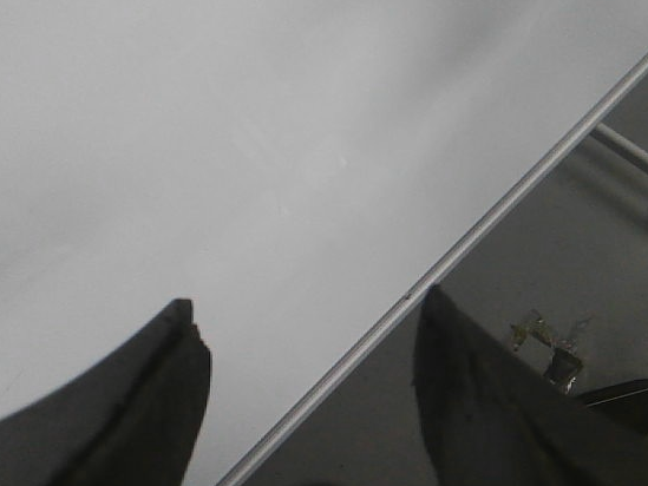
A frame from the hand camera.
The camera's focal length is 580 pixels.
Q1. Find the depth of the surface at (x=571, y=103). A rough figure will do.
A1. approx. 48 centimetres

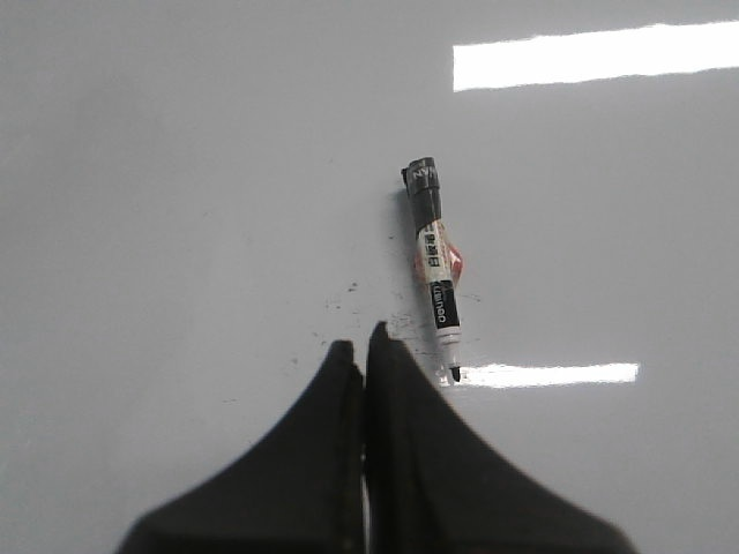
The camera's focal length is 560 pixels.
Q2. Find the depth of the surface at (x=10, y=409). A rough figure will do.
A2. approx. 35 centimetres

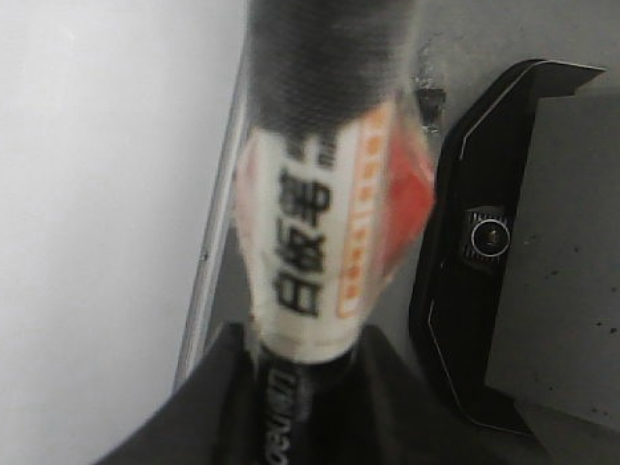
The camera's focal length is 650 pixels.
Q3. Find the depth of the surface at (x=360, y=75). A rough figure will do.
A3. approx. 7 centimetres

